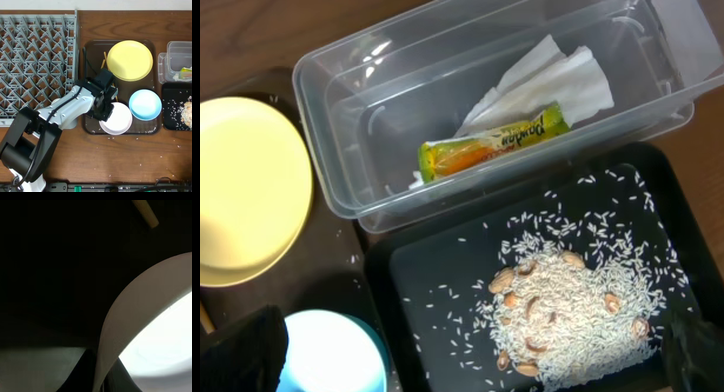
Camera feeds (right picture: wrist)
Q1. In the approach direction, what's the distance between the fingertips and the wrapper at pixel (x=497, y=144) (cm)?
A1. ~25.1 centimeters.

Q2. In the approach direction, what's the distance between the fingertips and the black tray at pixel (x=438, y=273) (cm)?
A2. ~22.1 centimeters.

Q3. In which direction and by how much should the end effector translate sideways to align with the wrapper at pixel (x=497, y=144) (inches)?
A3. Right: 0.9 inches.

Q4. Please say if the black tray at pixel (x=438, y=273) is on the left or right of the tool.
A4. Left.

